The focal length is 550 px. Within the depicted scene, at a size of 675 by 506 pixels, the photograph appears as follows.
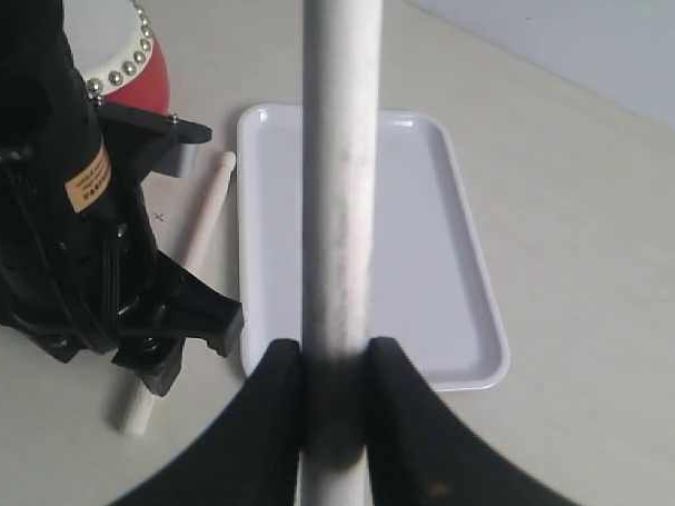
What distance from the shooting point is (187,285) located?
0.274 m

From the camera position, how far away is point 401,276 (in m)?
0.431

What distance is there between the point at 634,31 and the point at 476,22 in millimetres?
152

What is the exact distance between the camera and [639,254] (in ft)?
1.606

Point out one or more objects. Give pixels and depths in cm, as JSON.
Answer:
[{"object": "tray", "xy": [419, 261], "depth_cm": 44.1}]

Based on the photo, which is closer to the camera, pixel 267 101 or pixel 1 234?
pixel 1 234

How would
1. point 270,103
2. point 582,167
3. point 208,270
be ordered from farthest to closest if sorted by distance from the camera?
point 582,167, point 270,103, point 208,270

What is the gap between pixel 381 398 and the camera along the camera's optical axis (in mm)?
93

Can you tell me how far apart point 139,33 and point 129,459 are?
27.5cm

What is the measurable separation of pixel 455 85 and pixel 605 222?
196 mm

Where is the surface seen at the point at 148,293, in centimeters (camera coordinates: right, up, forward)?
(-9.2, -1.9, 26.7)

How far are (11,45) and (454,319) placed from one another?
0.336 meters

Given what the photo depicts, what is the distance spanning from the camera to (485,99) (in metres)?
0.552

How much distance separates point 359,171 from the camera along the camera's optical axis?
0.094 m

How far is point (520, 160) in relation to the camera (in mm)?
519

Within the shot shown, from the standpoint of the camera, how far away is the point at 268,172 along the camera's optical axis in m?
0.455

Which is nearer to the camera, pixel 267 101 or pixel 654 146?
pixel 267 101

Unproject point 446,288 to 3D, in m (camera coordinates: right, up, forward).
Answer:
(0.085, -0.028, 0.433)
